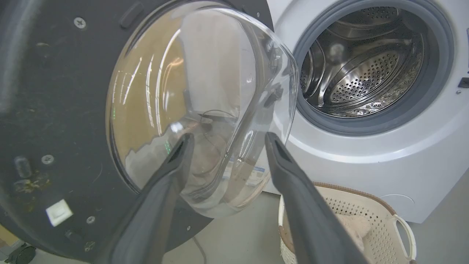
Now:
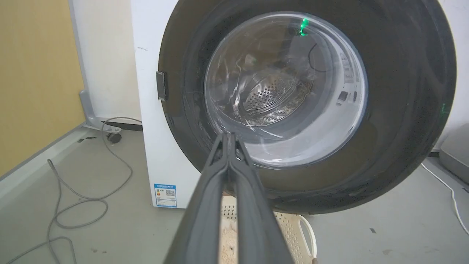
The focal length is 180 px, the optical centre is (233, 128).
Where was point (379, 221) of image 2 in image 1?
out of view
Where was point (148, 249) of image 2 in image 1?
[239, 221]
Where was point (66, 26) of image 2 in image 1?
hidden
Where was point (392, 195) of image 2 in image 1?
out of view
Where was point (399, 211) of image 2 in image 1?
out of view
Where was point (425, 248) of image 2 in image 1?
out of view
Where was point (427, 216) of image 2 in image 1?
out of view
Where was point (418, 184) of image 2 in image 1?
out of view
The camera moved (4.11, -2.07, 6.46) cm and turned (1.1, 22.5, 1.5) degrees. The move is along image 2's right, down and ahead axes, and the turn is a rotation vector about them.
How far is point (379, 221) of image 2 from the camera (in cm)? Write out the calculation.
In image 1: out of view, so can't triangulate
Depth by eye ≈ 71.9 cm
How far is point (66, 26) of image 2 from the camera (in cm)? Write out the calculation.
In image 1: hidden, so can't triangulate
Depth by eye ≈ 76.1 cm
